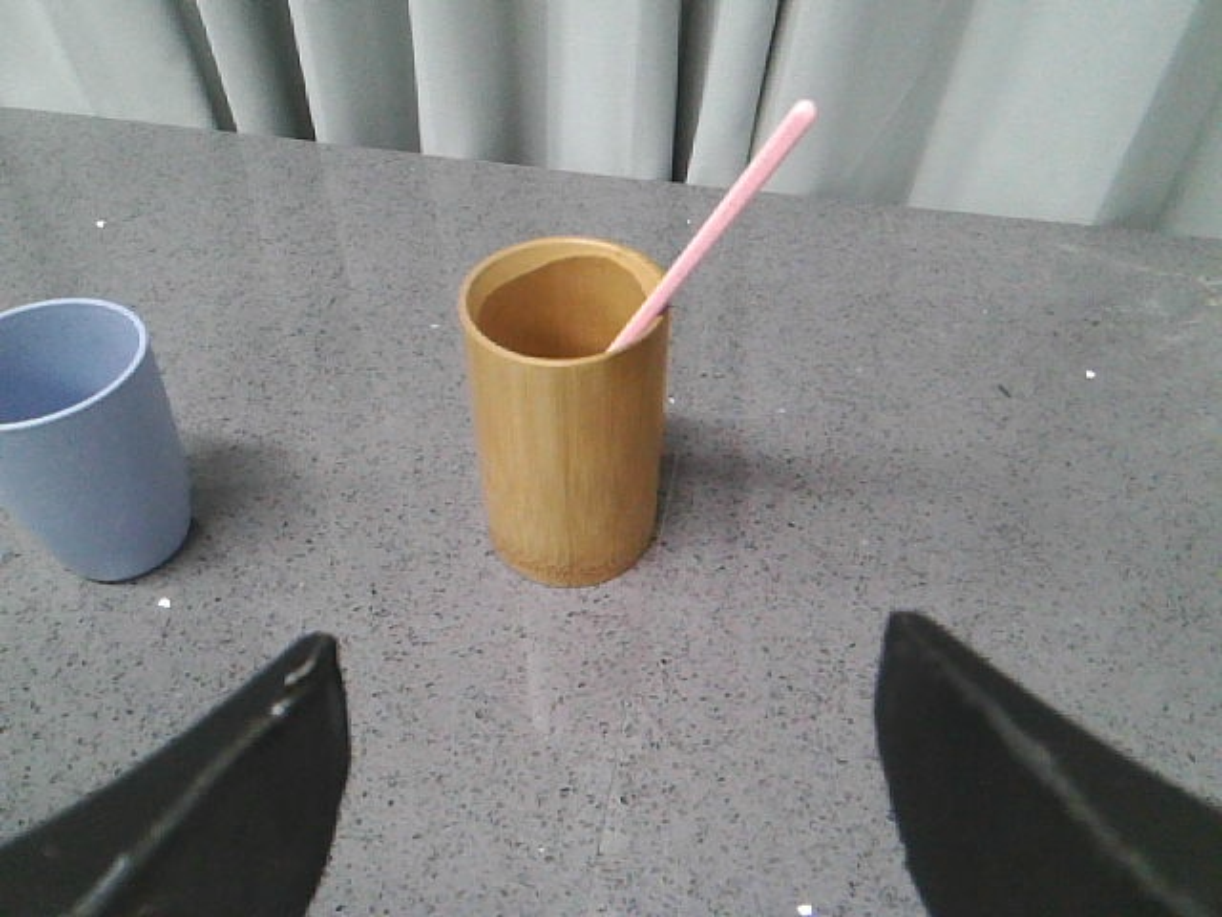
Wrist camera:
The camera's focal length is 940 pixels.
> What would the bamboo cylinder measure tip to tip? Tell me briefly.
It comes to about 14.8 centimeters.
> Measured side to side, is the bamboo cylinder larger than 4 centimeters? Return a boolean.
true
